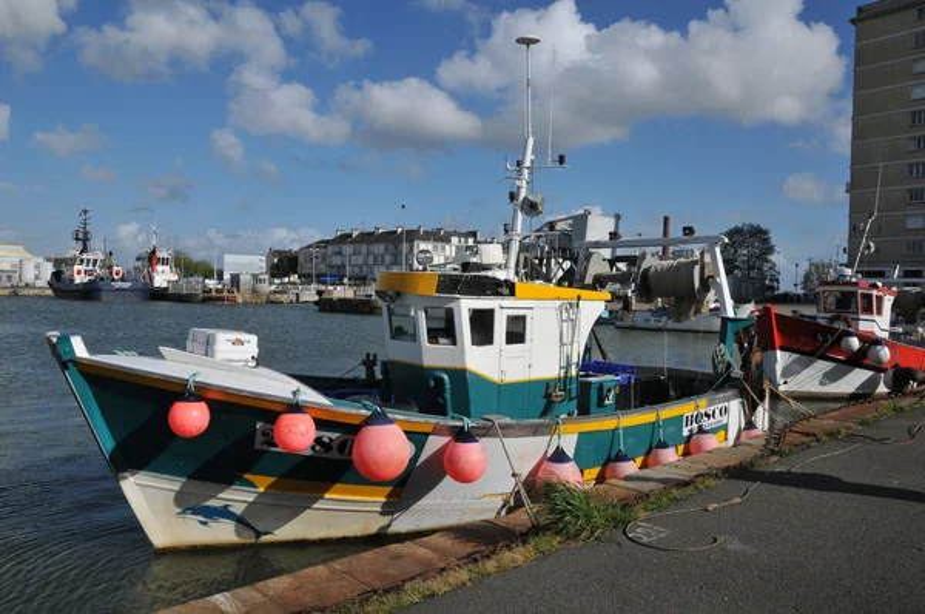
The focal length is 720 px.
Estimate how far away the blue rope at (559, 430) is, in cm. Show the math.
Opposite edges: (559, 416), (560, 447)
Actual span ≈ 33.4 cm
Apparent span = √((560 - 559)² + (447 - 416)²) = 31 px
Distance from the camera = focal length × actual span / apparent span = 720 × 33.4 / 31 = 775.7 cm
